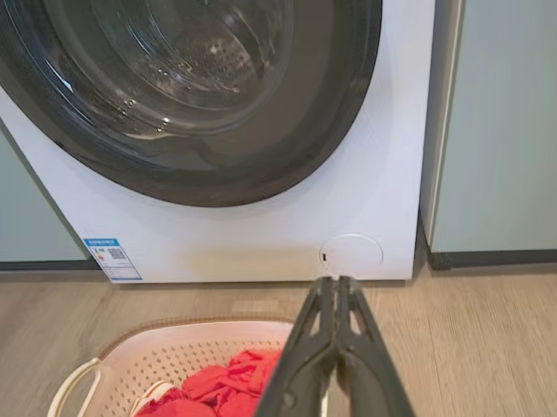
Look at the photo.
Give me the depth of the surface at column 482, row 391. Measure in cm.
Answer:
49.8 cm.
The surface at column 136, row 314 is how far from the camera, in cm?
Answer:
75.9 cm.
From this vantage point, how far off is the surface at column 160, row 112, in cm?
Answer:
55.3 cm.
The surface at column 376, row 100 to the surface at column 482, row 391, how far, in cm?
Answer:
45.1 cm.
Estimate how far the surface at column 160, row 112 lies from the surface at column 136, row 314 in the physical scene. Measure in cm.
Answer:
41.8 cm.
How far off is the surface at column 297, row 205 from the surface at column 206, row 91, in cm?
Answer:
21.2 cm.
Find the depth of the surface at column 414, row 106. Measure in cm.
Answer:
47.2 cm.
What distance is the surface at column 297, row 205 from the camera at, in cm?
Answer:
59.4 cm.
